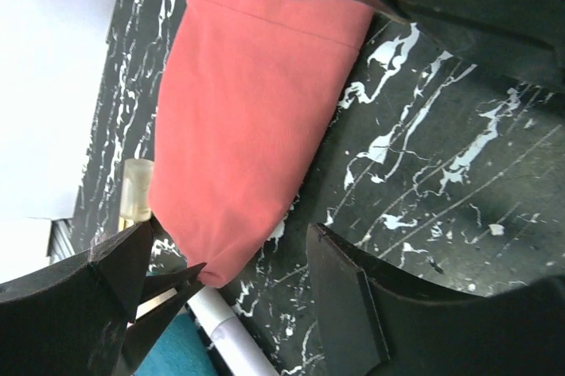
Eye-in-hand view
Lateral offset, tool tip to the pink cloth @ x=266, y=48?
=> 2.6 cm to the right
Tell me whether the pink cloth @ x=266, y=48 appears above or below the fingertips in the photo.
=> above
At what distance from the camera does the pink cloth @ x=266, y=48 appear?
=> about 26.0 cm
